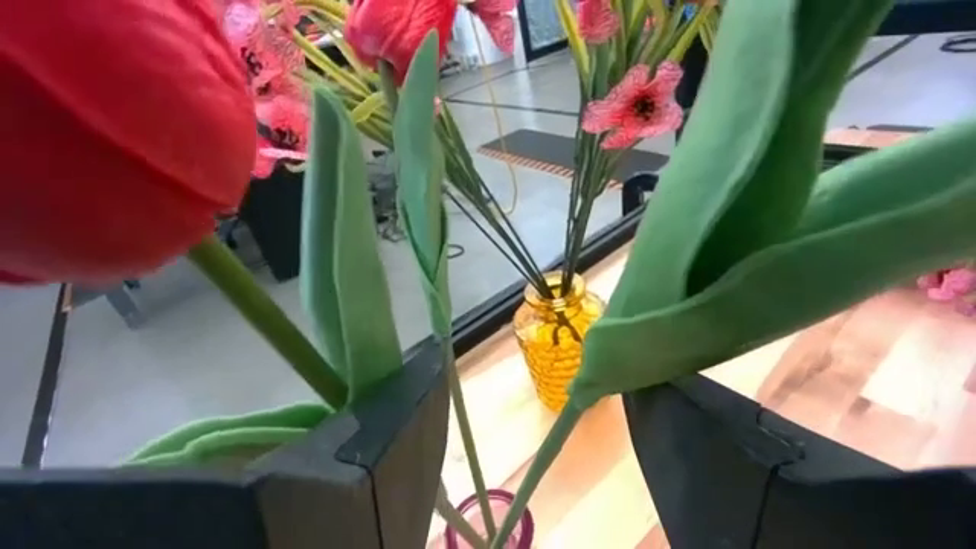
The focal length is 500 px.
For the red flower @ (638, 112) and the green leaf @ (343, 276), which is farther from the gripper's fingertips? red flower
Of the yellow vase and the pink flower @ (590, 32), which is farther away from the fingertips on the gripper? yellow vase
